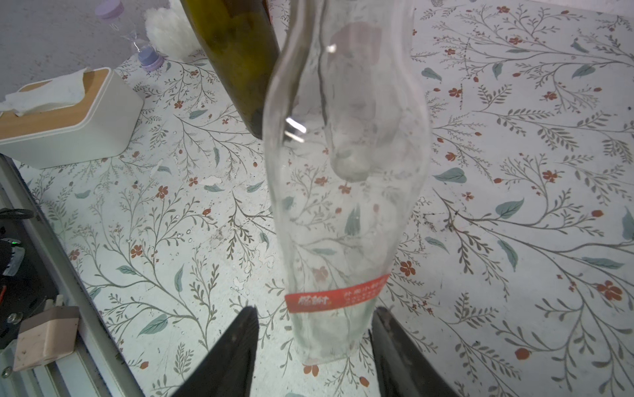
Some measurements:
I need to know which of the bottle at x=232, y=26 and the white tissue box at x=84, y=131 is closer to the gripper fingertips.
The bottle
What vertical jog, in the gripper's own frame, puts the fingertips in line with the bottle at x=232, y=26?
Up: 4.9 inches
